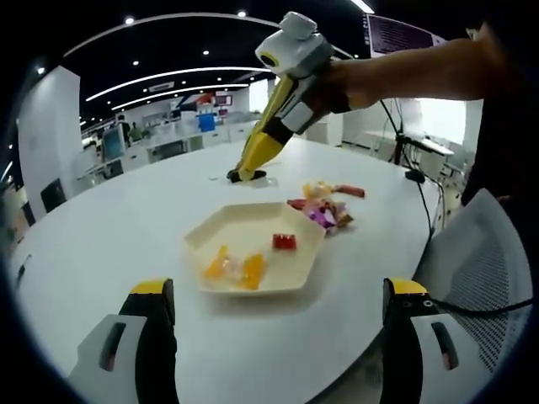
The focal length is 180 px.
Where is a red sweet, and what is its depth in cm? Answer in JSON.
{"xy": [283, 241], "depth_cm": 27.5}
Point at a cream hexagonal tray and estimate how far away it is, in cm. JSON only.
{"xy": [221, 235], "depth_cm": 30.4}
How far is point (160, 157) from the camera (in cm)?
271.9
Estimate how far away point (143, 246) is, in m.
0.274
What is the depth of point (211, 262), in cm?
24.6
